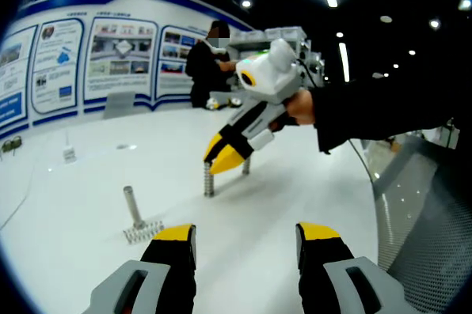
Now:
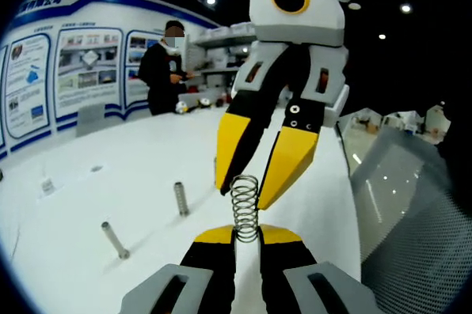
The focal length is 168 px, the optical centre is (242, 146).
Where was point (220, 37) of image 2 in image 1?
[254, 40]
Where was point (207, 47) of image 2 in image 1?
[241, 49]
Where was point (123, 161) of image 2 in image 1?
[150, 143]
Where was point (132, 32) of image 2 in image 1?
[167, 26]
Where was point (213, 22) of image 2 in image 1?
[247, 24]
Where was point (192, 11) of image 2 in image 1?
[226, 12]
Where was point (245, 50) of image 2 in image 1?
hidden
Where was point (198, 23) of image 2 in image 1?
[232, 24]
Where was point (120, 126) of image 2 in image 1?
[148, 115]
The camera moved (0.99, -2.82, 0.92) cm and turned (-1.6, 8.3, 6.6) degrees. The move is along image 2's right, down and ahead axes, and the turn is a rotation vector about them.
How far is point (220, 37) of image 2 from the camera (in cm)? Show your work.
Same point in image 1: (254, 40)
Lens distortion: too large to triangulate
Depth ~ 228.7 cm
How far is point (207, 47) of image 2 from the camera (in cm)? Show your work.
Same point in image 1: (241, 49)
Lens distortion: too large to triangulate
Depth ~ 288.9 cm
